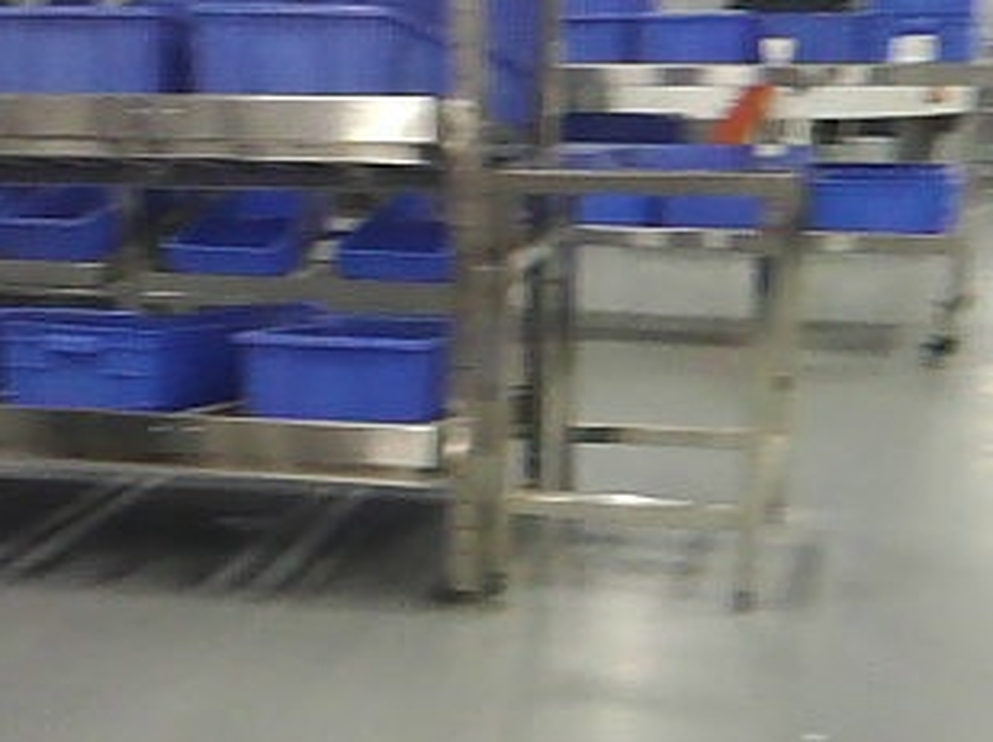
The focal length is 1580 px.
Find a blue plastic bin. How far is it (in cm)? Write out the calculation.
Position in the image: (351, 367)
Edge pixels: (245, 371), (448, 371)
Size in the image = 448 - 245 = 203 px
Physical size ≈ 35.2 cm
Distance from the camera = focal length × physical size / size in the image = 1580 × 35.2 / 203 = 274.0 cm
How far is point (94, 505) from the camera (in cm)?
346.3
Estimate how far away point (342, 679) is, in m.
2.568
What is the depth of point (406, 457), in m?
2.720
